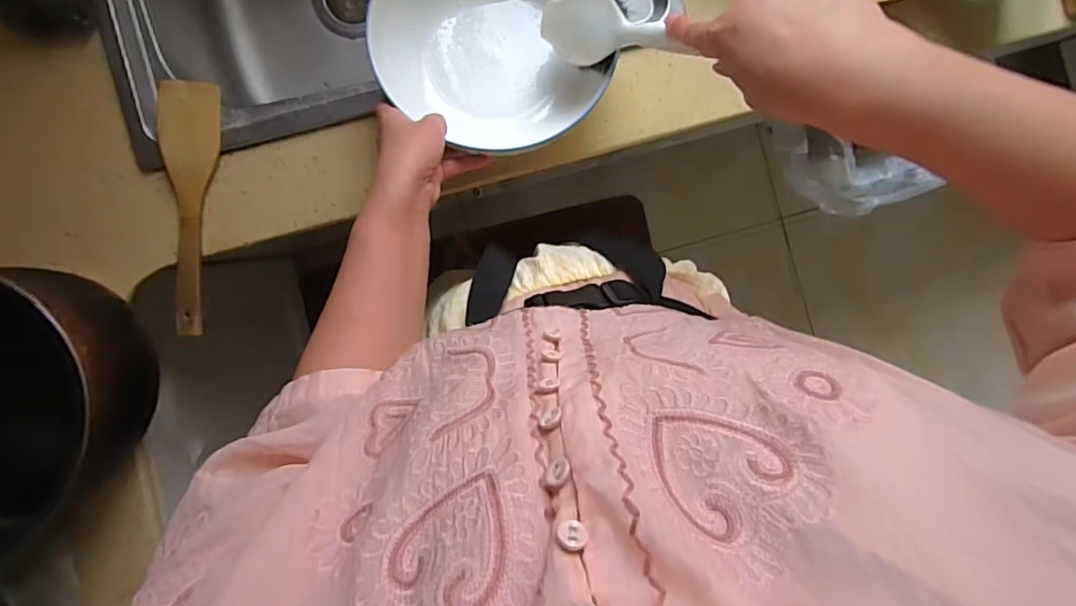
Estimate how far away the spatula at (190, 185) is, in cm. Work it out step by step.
Endpoints: (188, 80), (188, 337)
Actual size ~ 24.9 cm
Size in pixels = 337 - 80 = 257 px
Focal length ~ 550 px
Depth = focal length * actual size / size in pixels = 550 * 24.9 / 257 = 53.3 cm
